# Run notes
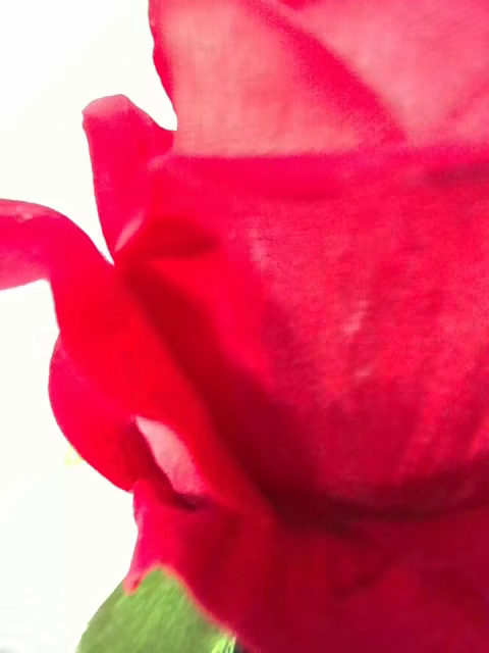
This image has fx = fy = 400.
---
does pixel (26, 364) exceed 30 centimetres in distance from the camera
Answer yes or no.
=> no
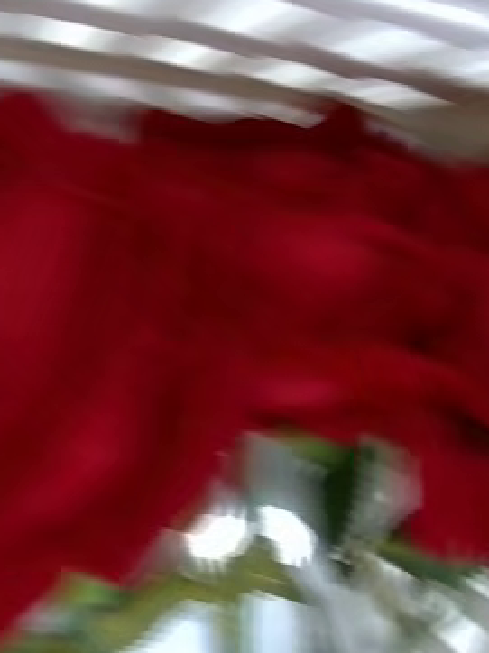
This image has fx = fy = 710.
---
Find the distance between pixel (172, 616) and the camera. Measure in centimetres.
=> 21.4
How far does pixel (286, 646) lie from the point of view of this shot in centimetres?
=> 23.6
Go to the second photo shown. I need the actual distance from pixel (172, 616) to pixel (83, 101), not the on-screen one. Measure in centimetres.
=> 15.0
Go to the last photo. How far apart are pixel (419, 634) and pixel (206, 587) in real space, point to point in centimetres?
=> 8.6
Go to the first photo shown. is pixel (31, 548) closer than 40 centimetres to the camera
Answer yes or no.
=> yes
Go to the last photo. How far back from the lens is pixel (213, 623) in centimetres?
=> 22.6
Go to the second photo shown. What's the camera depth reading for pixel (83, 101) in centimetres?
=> 16.7
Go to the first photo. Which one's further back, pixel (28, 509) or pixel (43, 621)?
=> pixel (43, 621)
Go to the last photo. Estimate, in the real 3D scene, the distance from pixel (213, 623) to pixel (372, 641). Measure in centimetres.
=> 6.0
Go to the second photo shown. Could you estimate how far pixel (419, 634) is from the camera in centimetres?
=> 25.2
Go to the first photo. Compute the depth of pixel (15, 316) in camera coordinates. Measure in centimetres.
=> 19.6
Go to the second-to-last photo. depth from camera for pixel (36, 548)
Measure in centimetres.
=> 28.5
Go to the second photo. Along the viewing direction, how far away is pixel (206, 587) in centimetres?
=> 21.6
